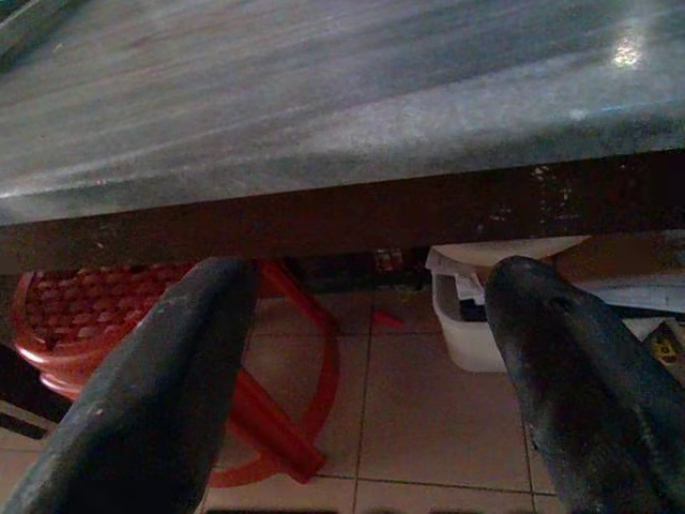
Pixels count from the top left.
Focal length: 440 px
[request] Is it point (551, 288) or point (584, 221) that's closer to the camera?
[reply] point (551, 288)
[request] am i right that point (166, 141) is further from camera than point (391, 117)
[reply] yes
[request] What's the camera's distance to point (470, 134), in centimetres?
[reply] 13 cm
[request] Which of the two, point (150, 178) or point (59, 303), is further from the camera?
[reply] point (59, 303)
